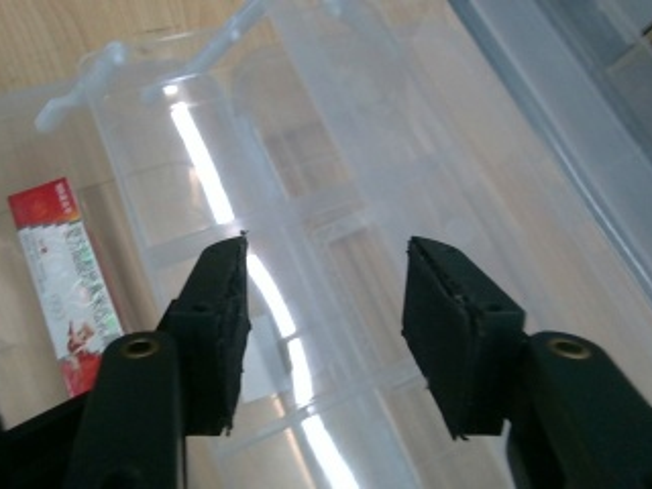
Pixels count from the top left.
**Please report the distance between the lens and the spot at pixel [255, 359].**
29.6 centimeters.

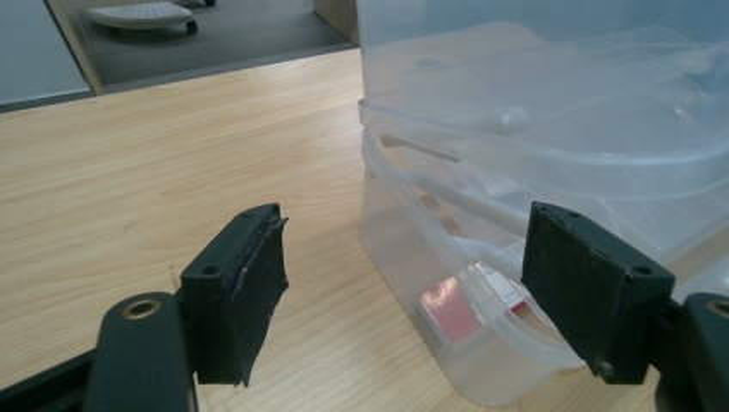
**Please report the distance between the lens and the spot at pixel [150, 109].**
40.6 centimeters.

